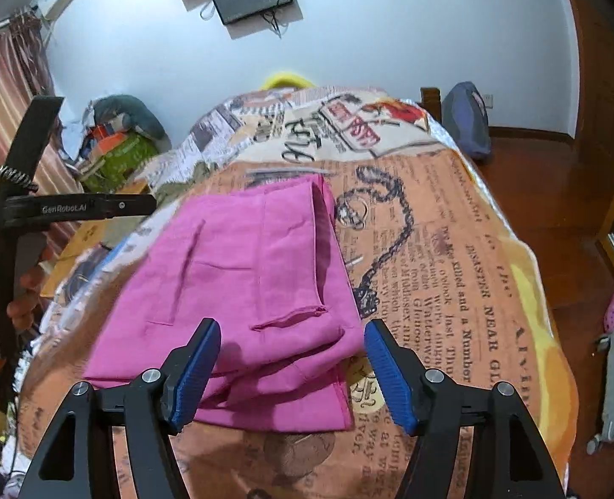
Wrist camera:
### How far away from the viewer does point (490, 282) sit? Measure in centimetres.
18.4 centimetres

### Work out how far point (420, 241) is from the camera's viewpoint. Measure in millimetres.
235 millimetres

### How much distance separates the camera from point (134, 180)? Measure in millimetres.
948 millimetres

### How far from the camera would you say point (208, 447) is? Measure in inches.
3.9 inches

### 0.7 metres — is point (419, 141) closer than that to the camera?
yes

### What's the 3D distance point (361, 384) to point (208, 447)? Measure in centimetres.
9.9 centimetres

